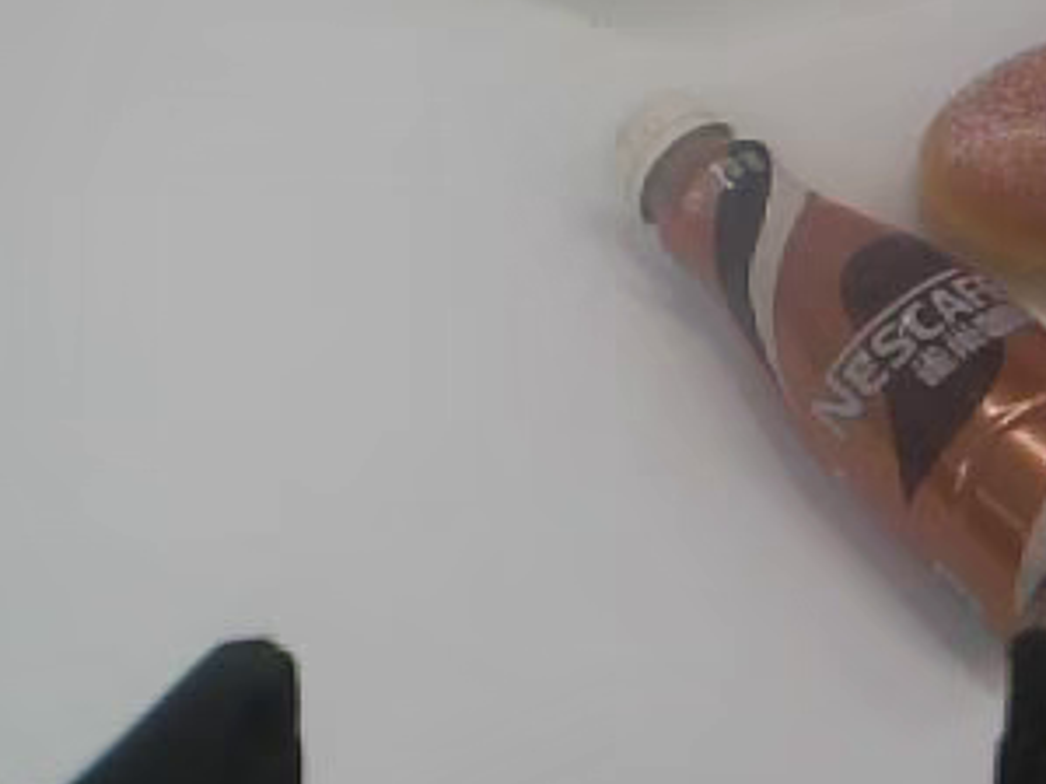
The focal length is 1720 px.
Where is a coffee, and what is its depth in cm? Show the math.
Position in the image: (911, 365)
Endpoints: (803, 440), (965, 266)
Size in the image = √((965 − 803)² + (440 − 266)²) = 238 px
Real size ≈ 5.4 cm
Depth = focal length × real size ÷ size in the image = 1720 × 5.4 ÷ 238 = 39.0 cm
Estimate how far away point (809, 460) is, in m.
0.426
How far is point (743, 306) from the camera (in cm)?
41.5
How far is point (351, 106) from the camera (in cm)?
49.5
